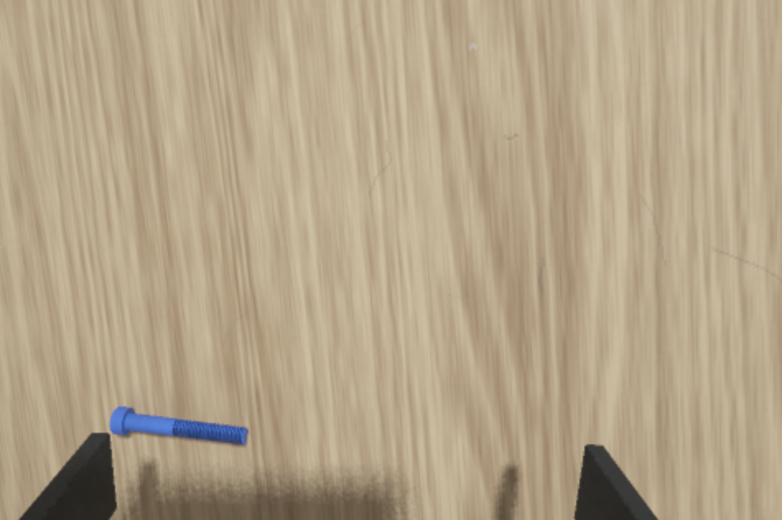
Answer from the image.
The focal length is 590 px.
Where is the spot at (x=209, y=28) relative to my fingertips, in my own frame?
=> The displacement from the fingertips to the spot at (x=209, y=28) in the end-effector frame is 3.6cm left, 9.0cm up and 6.2cm forward.
Where is the spot at (x=63, y=199) relative to my fingertips, in my own frame?
=> The displacement from the fingertips to the spot at (x=63, y=199) in the end-effector frame is 7.9cm left, 4.6cm up and 6.1cm forward.
If the end effector travels 2.3cm straight along where it's pointed, does it stop short of the bolt at (x=175, y=427)?
=> yes
